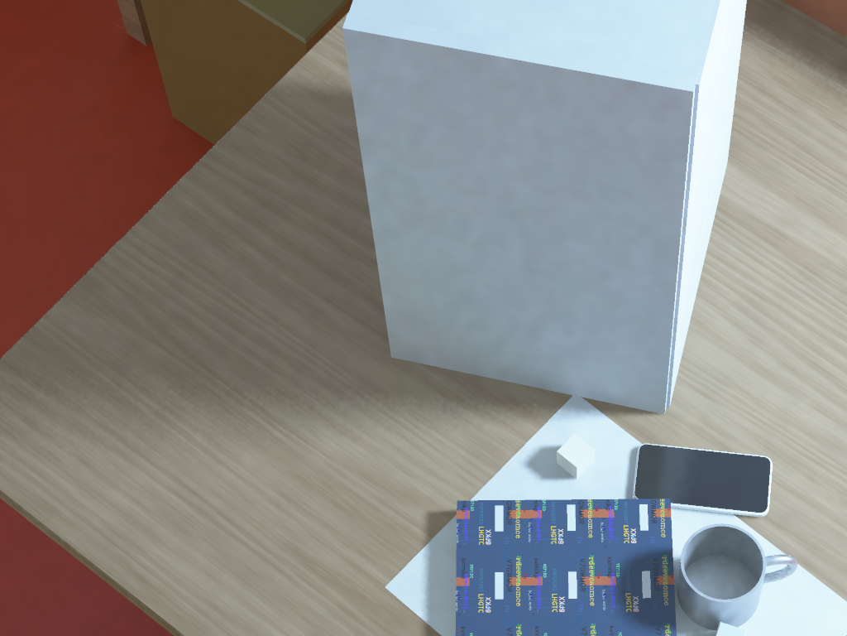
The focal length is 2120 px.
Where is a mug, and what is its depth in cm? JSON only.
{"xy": [724, 575], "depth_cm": 223.8}
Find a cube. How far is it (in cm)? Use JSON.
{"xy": [576, 455], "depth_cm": 228.9}
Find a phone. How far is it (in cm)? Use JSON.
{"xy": [704, 479], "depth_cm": 228.9}
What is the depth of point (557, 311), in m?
2.206
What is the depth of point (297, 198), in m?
2.509
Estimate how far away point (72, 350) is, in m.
2.425
